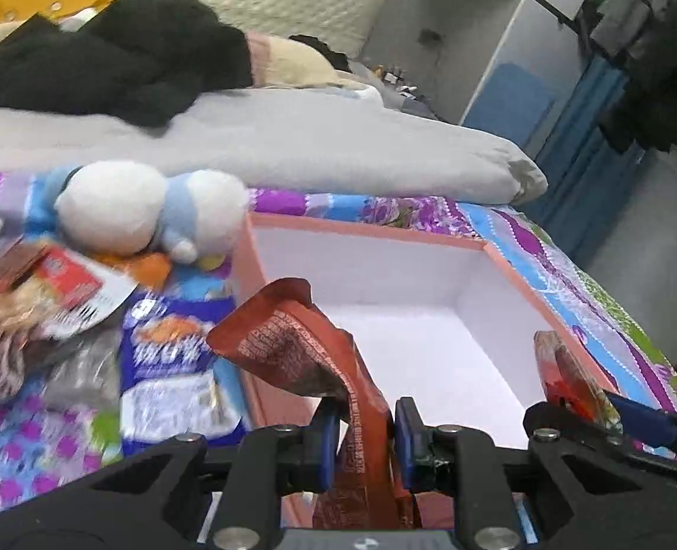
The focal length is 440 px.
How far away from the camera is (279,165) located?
26.90 inches

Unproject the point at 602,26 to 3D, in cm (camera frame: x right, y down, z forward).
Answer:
(95.9, -96.0, 124.8)

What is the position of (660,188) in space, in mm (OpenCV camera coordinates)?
(1721, -504, 1894)

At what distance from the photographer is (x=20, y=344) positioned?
1.007 ft

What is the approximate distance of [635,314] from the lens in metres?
2.08

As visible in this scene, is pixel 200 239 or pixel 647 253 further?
pixel 647 253

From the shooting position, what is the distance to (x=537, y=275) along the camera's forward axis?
33.10 inches

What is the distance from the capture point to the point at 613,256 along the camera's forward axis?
7.139ft

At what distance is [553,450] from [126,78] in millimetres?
832

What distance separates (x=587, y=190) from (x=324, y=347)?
255.0cm

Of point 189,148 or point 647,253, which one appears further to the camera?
point 647,253

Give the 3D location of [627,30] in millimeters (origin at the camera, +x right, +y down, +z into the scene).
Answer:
(1072, -966, 1228)

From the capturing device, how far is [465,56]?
1.96 meters

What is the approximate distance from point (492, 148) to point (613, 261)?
5.202ft

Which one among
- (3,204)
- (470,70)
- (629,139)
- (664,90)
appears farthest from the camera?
(470,70)

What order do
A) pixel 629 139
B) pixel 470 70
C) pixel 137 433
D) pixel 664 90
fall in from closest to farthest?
1. pixel 137 433
2. pixel 664 90
3. pixel 629 139
4. pixel 470 70

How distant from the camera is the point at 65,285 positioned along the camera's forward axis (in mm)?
388

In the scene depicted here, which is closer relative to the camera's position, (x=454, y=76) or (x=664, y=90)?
(x=664, y=90)

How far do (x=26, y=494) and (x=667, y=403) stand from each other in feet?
3.07

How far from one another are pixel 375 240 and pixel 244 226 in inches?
6.25

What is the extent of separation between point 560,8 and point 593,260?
1.45 metres

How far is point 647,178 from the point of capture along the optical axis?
1.96 m

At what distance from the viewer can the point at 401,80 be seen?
7.136 ft
